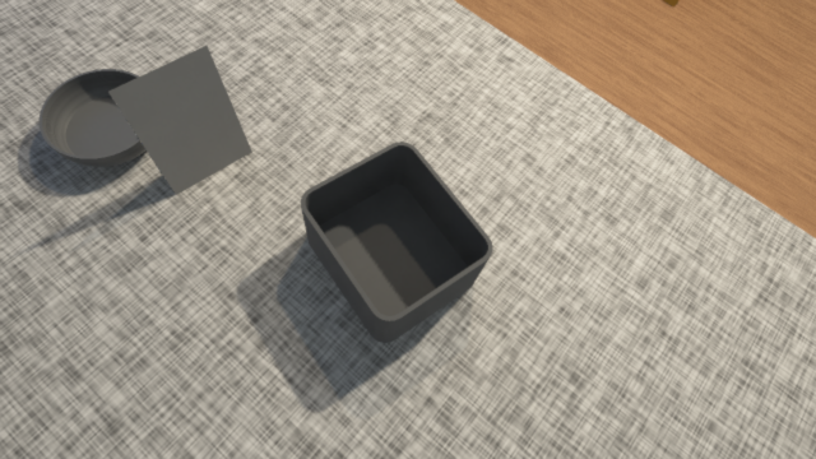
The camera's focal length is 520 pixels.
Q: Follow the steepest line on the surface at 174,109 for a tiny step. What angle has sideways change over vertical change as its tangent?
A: Around 13°.
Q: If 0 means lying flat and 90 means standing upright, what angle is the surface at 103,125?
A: Around 0°.
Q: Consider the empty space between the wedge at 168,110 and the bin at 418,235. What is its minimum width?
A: Around 7.8 cm.
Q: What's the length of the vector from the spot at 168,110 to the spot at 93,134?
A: Around 9.7 cm.
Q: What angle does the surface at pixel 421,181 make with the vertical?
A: Around 0°.
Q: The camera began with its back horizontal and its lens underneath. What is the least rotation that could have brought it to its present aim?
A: Around 26°.
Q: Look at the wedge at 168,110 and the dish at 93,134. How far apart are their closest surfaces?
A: Around 1.5 cm.
